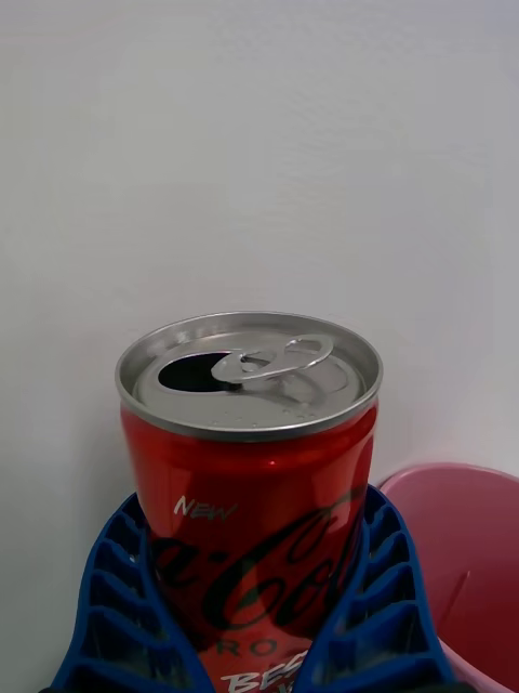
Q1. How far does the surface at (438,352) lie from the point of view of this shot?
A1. 264 mm

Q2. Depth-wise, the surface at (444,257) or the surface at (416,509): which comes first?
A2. The surface at (444,257)

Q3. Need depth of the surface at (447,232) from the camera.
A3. 219 mm

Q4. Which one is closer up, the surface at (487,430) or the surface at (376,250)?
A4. The surface at (376,250)

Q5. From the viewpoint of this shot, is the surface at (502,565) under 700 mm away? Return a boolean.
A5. True

